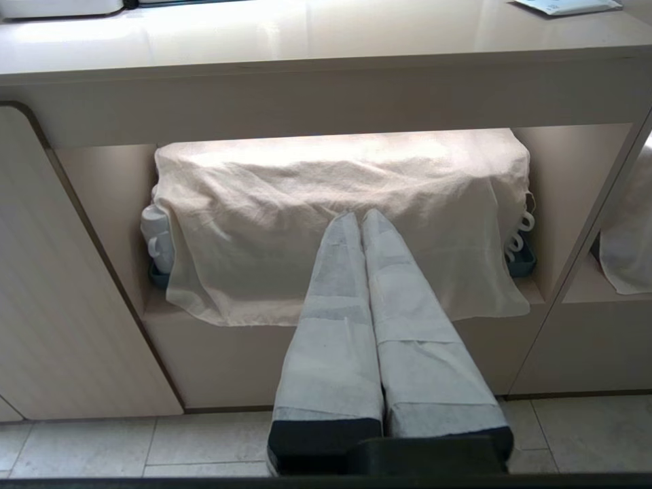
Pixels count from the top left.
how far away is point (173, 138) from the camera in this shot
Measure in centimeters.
61.2 centimetres.

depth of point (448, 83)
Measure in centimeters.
56.8 centimetres.

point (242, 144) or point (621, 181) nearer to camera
Point (621, 181).

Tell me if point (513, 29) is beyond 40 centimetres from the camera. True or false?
True.

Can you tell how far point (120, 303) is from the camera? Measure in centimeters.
82.6 centimetres.

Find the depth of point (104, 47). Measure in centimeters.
59.9 centimetres.

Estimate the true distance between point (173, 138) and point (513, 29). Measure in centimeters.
48.3 centimetres.

